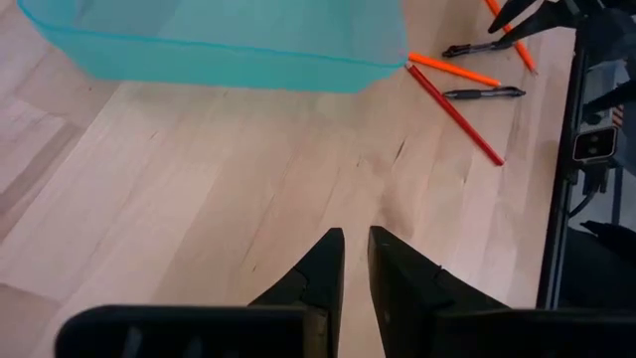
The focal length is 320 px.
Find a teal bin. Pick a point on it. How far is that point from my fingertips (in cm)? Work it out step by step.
Where the fingertips would meet: pixel (350, 238), depth ≈ 11.0 cm
Teal bin: pixel (209, 45), depth ≈ 20.2 cm
Forward = object depth - fingertip depth = 20.2 - 11.0 = 9.2 cm
Right of the fingertips ≈ -8.1 cm
Down from the fingertips ≈ -10.5 cm
Distance = sqrt(forward^2 + right^2 + down^2) = sqrt(9.2^2 + (-8.1)^2 + (-10.5)^2) = 16.1 cm
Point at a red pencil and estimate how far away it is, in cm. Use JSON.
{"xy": [442, 100], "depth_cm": 36.5}
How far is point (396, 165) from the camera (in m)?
0.328
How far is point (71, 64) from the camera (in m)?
0.233
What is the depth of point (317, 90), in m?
0.302
